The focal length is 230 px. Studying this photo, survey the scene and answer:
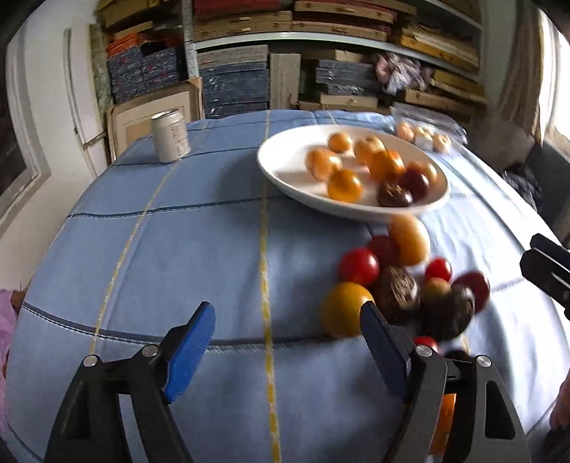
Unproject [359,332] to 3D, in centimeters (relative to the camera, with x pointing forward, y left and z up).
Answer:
(13.2, -4.8, -6.5)

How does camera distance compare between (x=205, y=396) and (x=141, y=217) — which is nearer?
(x=205, y=396)

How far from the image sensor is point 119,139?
1.066m

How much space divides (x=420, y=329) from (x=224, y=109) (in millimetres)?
1404

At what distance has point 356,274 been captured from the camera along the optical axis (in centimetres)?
15.9

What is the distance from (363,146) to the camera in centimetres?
29.8

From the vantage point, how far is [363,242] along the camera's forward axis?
0.213 meters

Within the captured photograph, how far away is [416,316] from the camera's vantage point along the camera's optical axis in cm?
14.8

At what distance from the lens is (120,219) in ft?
0.821

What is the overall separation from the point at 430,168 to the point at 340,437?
0.303 metres

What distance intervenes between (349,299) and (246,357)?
0.263 ft

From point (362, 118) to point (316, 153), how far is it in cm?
37.4

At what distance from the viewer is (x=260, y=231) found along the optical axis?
228mm

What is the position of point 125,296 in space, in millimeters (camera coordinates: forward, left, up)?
(170, 149, -58)

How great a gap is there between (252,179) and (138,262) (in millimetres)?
180

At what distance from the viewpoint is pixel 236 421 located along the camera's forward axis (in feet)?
0.343

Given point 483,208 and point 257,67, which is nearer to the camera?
point 483,208

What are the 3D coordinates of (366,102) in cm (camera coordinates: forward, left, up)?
(116.2, -47.9, 78.3)

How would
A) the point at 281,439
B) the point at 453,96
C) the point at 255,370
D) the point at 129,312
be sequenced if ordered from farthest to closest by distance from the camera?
the point at 453,96, the point at 129,312, the point at 255,370, the point at 281,439

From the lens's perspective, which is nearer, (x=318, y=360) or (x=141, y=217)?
(x=318, y=360)

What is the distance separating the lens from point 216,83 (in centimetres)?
108.0

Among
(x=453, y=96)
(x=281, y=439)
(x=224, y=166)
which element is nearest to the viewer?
(x=281, y=439)

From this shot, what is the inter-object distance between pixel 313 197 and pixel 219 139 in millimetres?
318
